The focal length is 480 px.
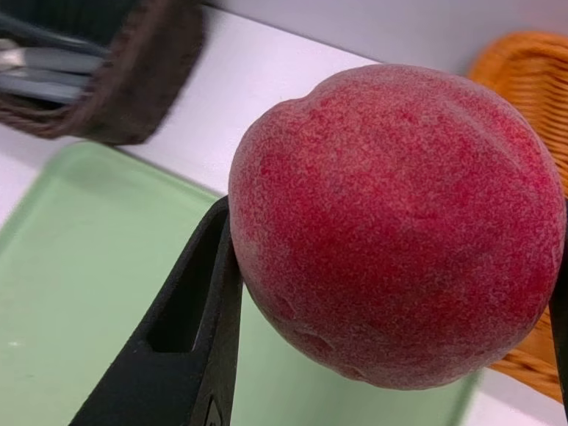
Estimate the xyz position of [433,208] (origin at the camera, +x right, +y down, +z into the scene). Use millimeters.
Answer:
(25, -1, 78)

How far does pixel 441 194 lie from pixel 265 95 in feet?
1.194

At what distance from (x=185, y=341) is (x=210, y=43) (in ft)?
1.369

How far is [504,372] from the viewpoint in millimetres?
265

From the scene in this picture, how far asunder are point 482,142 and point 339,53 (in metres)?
0.366

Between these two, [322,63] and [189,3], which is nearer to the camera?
[189,3]

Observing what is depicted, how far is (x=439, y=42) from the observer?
1.152 feet

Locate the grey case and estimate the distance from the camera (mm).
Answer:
(31, 87), 415 mm

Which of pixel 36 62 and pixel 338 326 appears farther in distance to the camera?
pixel 36 62

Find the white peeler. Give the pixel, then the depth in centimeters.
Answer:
[12,59], 41.5 centimeters

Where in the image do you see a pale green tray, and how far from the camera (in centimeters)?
(65,312), 38.7 centimeters

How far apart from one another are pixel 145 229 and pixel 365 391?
0.212m

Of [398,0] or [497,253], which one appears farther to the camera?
[398,0]

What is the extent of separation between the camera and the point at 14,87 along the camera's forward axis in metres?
0.418

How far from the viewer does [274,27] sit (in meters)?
0.452

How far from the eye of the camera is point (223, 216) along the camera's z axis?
0.367 ft

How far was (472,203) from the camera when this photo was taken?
3.09 inches

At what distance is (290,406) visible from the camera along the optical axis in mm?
320

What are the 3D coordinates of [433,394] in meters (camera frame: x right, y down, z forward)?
(0.098, 0.119, 0.300)

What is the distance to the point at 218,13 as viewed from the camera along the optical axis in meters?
0.476
